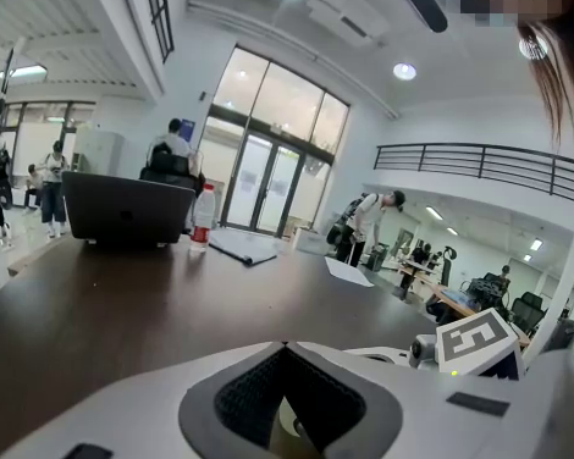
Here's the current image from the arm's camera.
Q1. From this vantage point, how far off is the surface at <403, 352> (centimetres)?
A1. 16.8 cm from the camera.

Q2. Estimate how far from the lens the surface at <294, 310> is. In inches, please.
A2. I'd estimate 16.2 in.

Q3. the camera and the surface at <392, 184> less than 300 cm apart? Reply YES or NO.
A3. NO.

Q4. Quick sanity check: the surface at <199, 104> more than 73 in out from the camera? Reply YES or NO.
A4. YES.

